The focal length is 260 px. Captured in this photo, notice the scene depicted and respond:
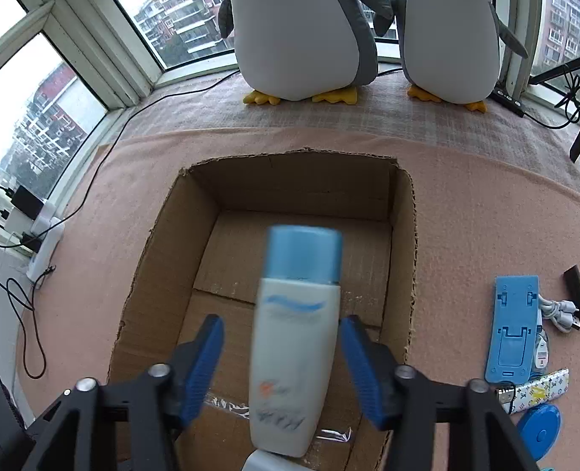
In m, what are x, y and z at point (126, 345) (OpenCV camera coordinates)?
(-0.114, 0.075, 0.145)

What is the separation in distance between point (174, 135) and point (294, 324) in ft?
1.067

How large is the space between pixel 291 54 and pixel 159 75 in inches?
15.85

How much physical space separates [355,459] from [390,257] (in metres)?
0.138

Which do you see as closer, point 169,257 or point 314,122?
point 169,257

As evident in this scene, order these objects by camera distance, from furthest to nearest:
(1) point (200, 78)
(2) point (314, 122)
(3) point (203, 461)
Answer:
(1) point (200, 78) > (2) point (314, 122) > (3) point (203, 461)

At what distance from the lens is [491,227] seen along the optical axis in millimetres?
171

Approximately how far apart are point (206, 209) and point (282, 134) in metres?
0.122

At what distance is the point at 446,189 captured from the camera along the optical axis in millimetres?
197

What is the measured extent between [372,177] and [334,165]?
2.6 centimetres

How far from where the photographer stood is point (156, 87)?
1.543 ft

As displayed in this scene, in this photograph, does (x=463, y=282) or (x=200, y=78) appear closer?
(x=463, y=282)

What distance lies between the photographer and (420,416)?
52mm

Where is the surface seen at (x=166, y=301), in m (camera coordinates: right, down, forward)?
(-0.096, 0.050, 0.184)

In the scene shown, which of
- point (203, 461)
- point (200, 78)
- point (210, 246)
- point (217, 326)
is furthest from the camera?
point (200, 78)

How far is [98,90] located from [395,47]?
59.7 cm

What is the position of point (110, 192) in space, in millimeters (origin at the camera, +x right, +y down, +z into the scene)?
(-273, -71, 329)

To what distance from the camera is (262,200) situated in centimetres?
21.3

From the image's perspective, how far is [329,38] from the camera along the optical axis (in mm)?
219

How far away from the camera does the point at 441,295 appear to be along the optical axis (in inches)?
6.37

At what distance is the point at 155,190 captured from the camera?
291 millimetres

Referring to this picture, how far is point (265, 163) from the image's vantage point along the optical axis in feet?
0.580

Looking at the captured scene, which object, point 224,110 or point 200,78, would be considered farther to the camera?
point 200,78
